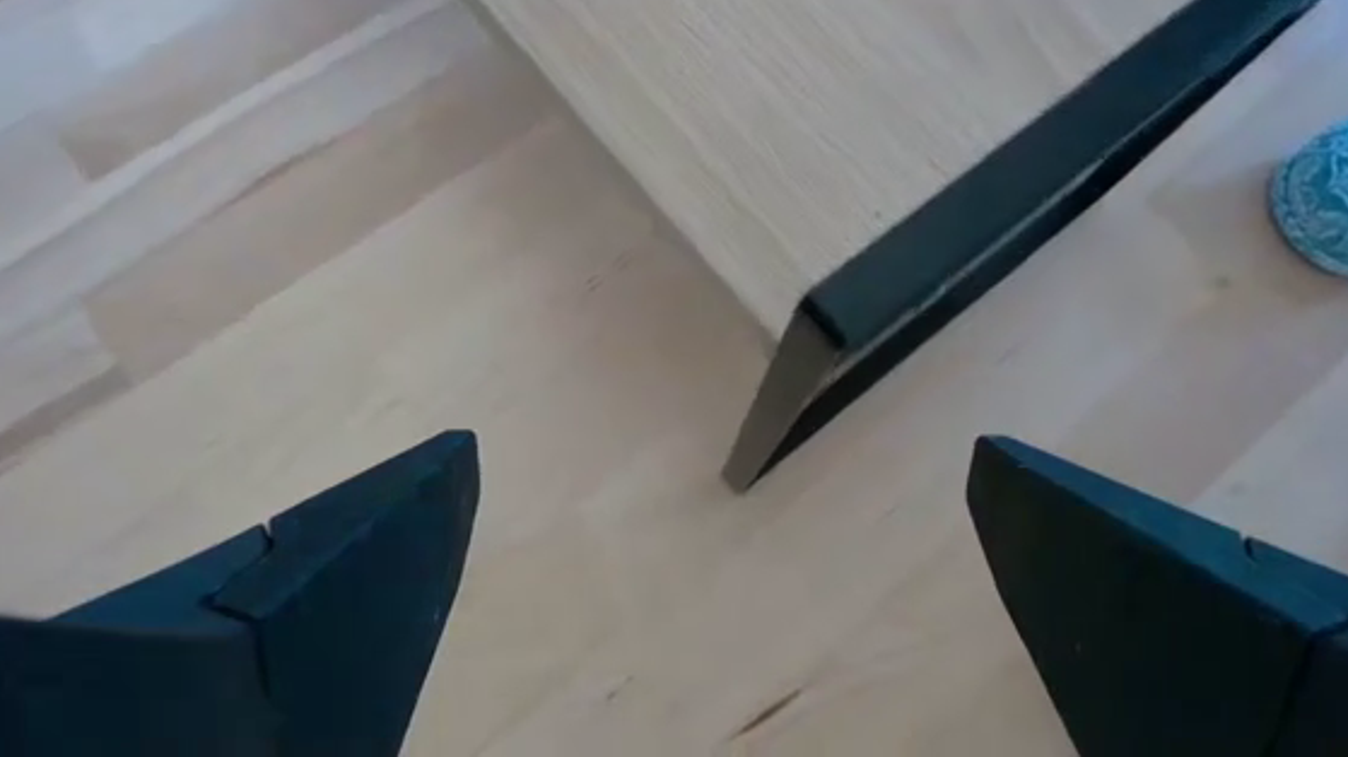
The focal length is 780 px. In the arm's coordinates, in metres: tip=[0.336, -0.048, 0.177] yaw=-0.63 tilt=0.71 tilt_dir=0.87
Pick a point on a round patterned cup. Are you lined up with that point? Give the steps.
Round patterned cup: pixel (1341, 194)
Spot straight below the gripper: (649, 561)
Gap right in the picture: about 0.266 m
Gap up in the picture: about 0.133 m
Picture right, in the arm's axes = (cos(yaw), sin(yaw)) = (cos(-0.63), sin(-0.63)) = (0.808, -0.589)
Picture up, in the arm's axes = (-sin(yaw), cos(yaw)) = (0.589, 0.808)
Move = gap right * picture right + gap up * picture up = 0.266 * (0.808, -0.589) + 0.133 * (0.589, 0.808) = (0.293, -0.049) m
Target = tip + move = (0.336, -0.048) + (0.293, -0.049) = (0.629, -0.097) m
Length of the move = sqrt(0.293^2 + (-0.049)^2) = 0.297 m
Lined up (within 0.02 m)? 0.297 >= 0.02, so no
